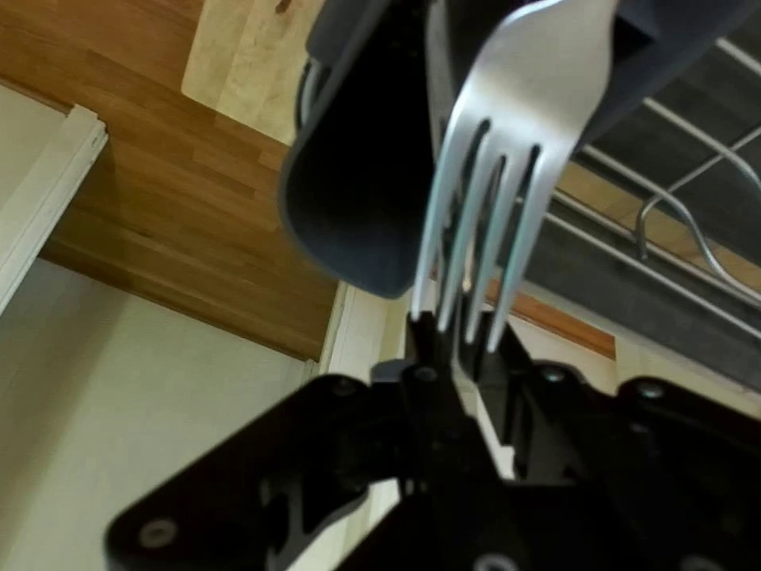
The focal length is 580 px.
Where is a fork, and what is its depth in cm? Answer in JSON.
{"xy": [535, 84], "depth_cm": 11.4}
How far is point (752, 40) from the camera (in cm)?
20.2
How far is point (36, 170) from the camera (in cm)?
164.6
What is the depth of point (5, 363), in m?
2.26
